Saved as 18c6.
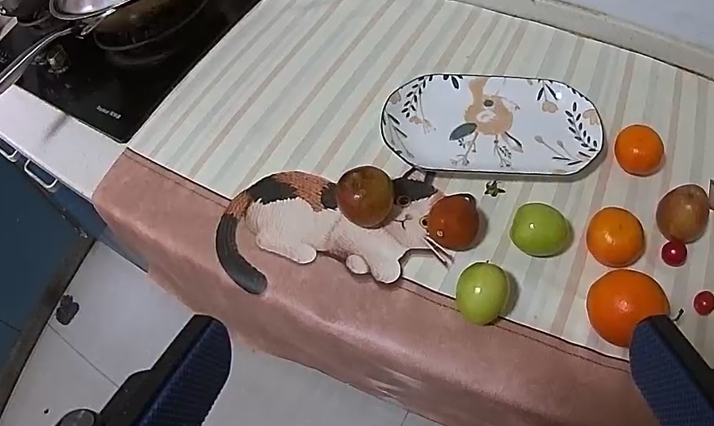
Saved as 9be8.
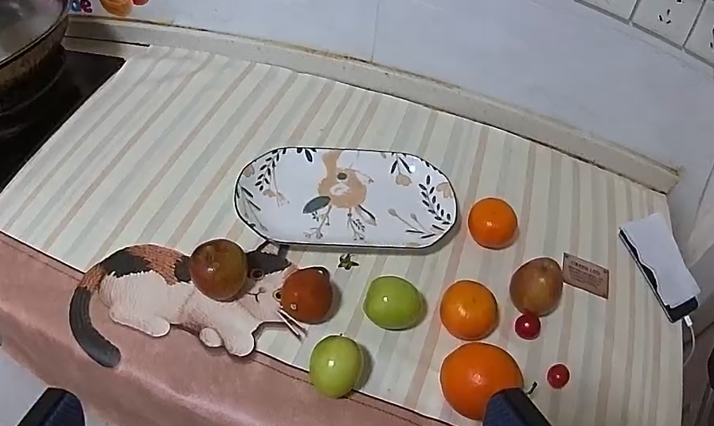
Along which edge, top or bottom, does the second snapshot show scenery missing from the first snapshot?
top

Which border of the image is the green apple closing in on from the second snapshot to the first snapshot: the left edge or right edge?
right edge

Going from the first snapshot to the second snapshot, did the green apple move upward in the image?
no

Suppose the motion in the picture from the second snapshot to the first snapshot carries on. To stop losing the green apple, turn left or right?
right

